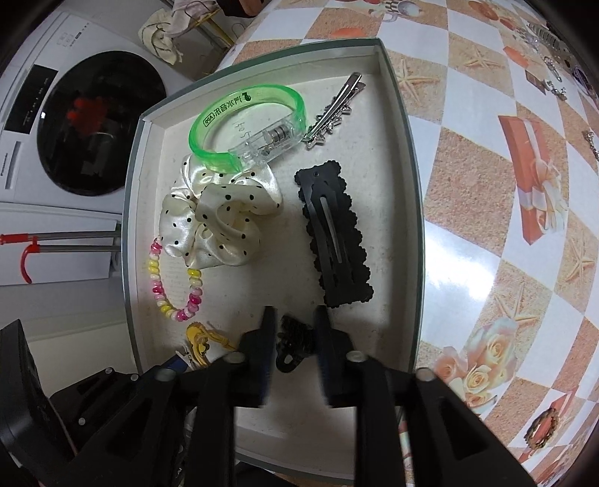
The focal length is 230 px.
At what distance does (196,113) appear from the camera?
164mm

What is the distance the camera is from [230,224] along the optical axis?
0.359ft

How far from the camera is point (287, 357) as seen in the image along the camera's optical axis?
131 millimetres

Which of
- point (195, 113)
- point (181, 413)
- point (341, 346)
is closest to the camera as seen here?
point (181, 413)

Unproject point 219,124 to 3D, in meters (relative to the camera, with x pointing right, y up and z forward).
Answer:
(-0.057, 0.102, 0.152)

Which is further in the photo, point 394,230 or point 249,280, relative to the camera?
point 249,280

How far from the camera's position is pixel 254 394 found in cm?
6.3

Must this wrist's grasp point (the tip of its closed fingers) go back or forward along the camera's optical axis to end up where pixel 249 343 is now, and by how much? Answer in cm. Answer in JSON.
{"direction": "back", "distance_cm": 4.3}

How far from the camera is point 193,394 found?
0.06 meters

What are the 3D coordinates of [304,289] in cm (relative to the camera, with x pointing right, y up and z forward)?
(0.7, -2.0, 13.6)

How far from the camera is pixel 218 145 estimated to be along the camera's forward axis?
6.10 inches

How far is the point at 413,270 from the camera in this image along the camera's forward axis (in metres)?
0.09

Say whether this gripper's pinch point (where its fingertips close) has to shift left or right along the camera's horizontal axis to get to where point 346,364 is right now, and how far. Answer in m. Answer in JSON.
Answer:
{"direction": "right", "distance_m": 0.018}

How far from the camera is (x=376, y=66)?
0.353 ft

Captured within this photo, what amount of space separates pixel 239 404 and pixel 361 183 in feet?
0.40

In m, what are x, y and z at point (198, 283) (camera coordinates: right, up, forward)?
(-0.070, -0.021, 0.160)

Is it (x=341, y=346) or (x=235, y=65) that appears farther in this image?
(x=235, y=65)

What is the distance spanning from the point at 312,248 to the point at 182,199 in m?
0.09

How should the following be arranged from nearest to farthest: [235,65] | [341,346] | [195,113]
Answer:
[341,346]
[235,65]
[195,113]

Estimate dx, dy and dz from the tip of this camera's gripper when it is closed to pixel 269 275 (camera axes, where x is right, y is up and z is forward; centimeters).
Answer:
(-1.6, 2.4, 1.3)

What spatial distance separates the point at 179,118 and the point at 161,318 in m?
0.19

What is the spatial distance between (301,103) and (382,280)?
0.11 meters

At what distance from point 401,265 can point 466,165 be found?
0.08 m

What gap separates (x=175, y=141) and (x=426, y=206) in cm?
21.0

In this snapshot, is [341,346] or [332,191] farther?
[332,191]

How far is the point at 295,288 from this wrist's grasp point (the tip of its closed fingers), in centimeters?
1.9

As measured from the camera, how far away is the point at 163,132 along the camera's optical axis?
180mm
